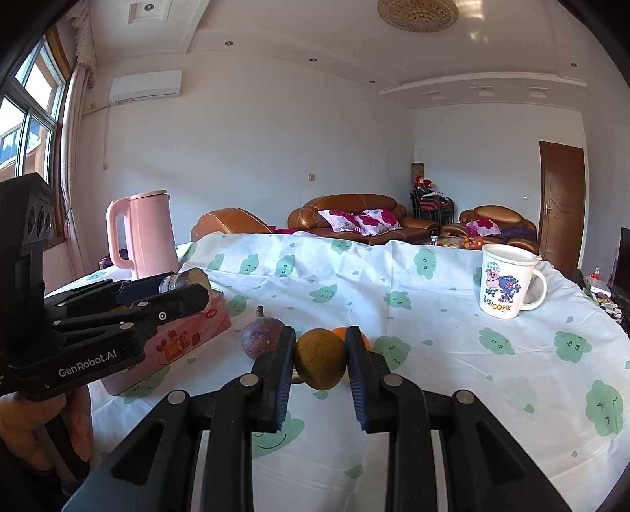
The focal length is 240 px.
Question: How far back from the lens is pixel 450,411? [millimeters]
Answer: That's 61 millimeters.

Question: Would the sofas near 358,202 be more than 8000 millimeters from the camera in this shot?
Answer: no

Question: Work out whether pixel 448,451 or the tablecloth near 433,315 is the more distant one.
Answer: The farther one is the tablecloth near 433,315.

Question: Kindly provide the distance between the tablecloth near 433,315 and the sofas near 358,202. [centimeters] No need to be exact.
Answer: ~316 centimeters

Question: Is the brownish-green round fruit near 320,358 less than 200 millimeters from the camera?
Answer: yes

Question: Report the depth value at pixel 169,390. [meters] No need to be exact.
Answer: I'd estimate 0.19 meters.

